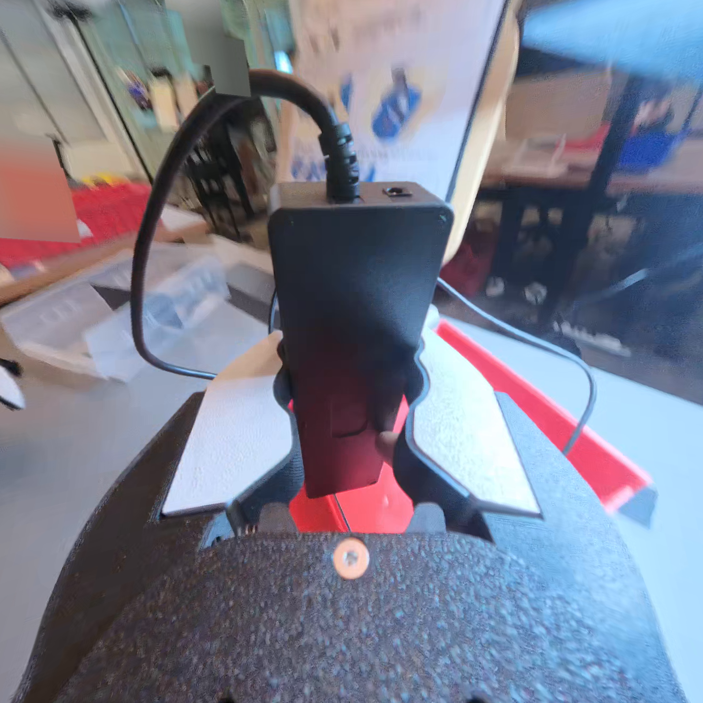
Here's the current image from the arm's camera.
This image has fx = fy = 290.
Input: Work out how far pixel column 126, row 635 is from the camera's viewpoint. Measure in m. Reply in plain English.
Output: Approximately 0.04 metres.
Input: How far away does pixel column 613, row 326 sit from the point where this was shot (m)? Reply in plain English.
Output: Pixel column 613, row 326 sits about 1.47 metres away.
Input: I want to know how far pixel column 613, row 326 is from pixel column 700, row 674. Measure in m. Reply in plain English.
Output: Around 1.70 metres, point to point.
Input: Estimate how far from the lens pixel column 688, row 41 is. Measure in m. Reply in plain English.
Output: About 0.21 metres from the camera.
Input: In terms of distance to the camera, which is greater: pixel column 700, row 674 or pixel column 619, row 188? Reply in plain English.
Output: Farther: pixel column 619, row 188
